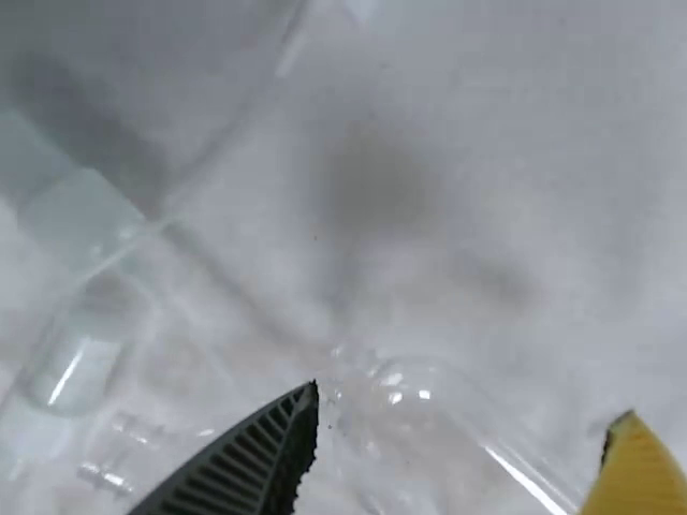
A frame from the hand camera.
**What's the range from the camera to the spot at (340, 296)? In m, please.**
About 0.140 m

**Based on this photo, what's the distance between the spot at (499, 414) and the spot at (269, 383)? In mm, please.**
About 80 mm

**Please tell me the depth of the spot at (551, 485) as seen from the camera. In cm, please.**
About 18.6 cm

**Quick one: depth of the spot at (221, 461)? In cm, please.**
About 8.7 cm

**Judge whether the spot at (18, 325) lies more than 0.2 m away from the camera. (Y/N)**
N

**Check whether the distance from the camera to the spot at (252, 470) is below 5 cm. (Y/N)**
N

